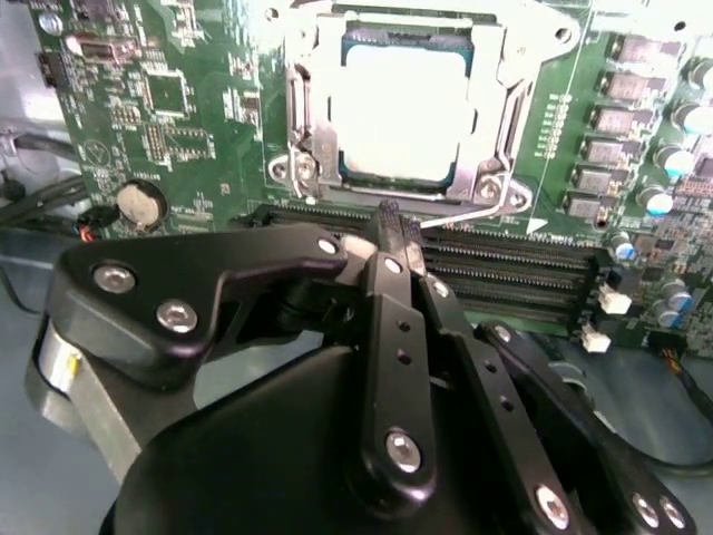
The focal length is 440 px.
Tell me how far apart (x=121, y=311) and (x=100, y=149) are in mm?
156

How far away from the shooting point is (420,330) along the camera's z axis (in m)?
0.09

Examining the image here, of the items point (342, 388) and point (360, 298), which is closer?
point (342, 388)

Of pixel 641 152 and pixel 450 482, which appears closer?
pixel 450 482

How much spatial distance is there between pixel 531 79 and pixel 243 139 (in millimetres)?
107

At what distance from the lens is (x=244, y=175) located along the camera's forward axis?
0.603 feet

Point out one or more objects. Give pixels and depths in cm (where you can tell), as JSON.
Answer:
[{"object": "metal-framed socket", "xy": [299, 124], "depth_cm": 16.1}, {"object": "green motherboard", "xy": [168, 100], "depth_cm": 17.3}, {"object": "thin wire lever", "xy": [474, 215]}, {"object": "cpu", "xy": [401, 112], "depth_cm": 15.0}]

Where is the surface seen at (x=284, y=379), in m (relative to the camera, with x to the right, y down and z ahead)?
(-0.012, 0.019, 0.075)

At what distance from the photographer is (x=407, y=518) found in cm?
6.0

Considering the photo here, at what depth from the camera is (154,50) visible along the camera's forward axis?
0.16 m

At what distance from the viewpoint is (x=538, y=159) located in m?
0.16

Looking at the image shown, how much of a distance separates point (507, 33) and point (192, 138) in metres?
0.12

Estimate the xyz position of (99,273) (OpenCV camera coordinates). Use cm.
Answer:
(-4.2, 0.1, 7.2)

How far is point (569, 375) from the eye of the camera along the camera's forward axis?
0.594 ft

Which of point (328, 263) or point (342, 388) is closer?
point (342, 388)

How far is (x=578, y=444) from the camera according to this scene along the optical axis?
9.1 cm

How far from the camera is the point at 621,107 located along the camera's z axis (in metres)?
0.14

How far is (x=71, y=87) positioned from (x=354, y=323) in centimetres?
16.1
